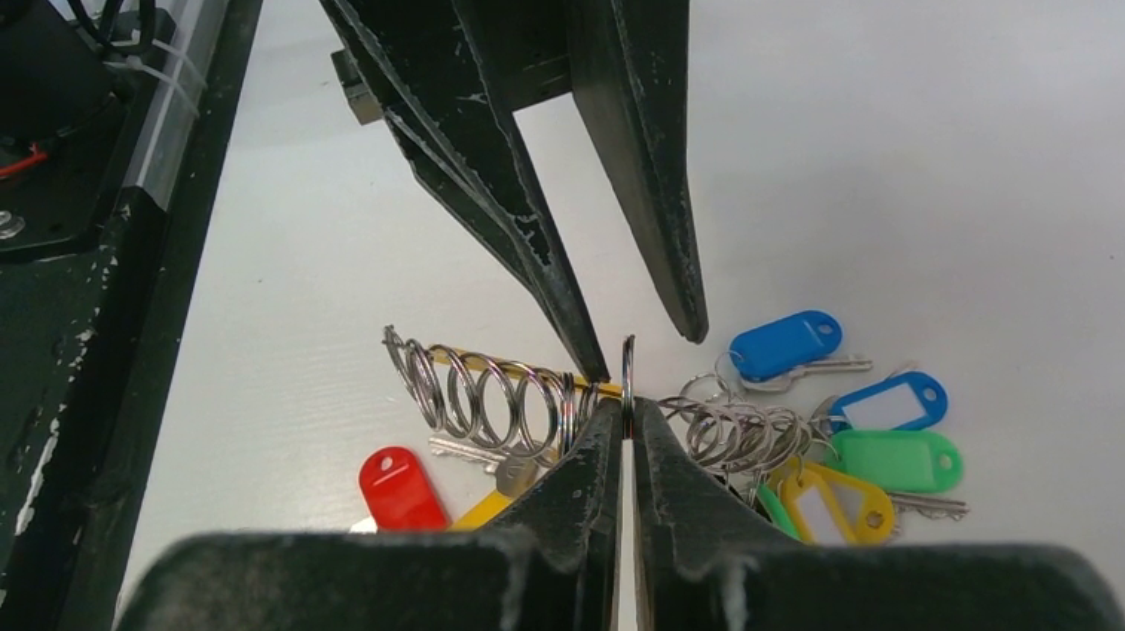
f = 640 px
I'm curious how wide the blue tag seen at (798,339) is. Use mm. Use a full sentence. The physical width of the blue tag seen at (798,339) comes out to 21mm.
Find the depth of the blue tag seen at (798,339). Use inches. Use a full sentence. The blue tag seen at (798,339) sits 10.1in from the camera.
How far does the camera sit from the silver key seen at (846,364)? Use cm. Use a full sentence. The estimated depth of the silver key seen at (846,364) from the camera is 25.9cm.
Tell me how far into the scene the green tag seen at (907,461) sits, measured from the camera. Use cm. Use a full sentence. Measured from the camera, the green tag seen at (907,461) is 23.0cm away.
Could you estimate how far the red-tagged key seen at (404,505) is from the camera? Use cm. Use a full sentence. Looking through the camera, the red-tagged key seen at (404,505) is about 23.1cm away.
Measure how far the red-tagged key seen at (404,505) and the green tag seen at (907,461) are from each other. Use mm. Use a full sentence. The actual distance between the red-tagged key seen at (404,505) and the green tag seen at (907,461) is close to 183mm.
